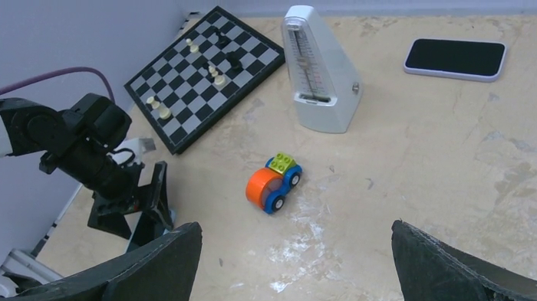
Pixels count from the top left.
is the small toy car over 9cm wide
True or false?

false

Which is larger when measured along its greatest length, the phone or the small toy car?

the phone

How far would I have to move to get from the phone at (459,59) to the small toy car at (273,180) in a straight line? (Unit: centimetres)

about 36.8cm

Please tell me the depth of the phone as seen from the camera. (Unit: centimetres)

about 55.0cm

